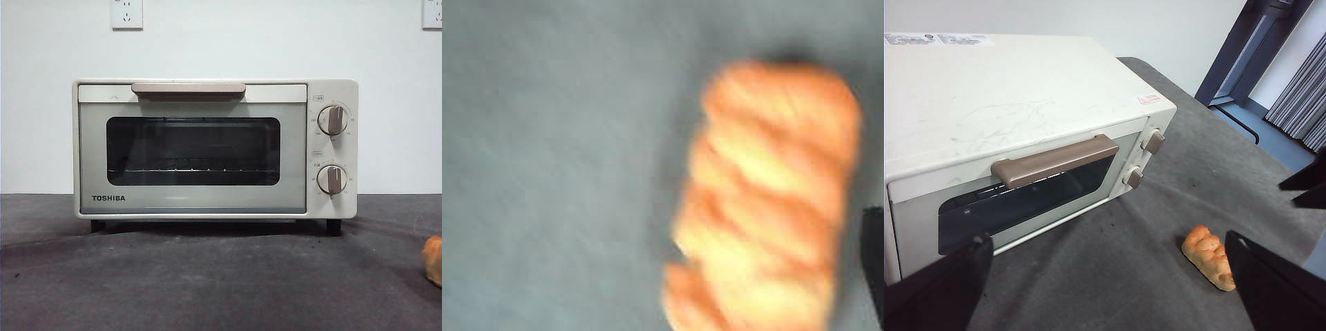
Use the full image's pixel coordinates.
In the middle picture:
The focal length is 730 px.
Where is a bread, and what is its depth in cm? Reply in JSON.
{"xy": [764, 214], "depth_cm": 26.0}
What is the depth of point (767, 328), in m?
0.254
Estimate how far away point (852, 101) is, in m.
0.264
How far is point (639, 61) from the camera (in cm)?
31.9
